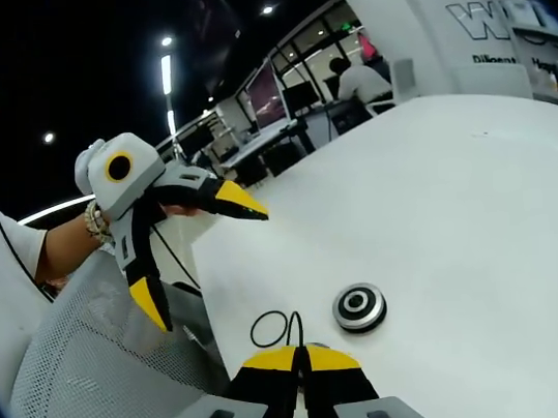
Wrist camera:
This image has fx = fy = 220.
Is the spot at pixel (280, 333) more distant from the camera than 26 cm? Return a boolean.
=> false
Is the spot at pixel (235, 151) more distant from the camera than 120 cm? Return a boolean.
=> false
Is the spot at pixel (397, 216) more distant from the camera than 60 cm? Return a boolean.
=> false
Is the spot at pixel (383, 297) more distant from the camera than 26 cm? Return a boolean.
=> false
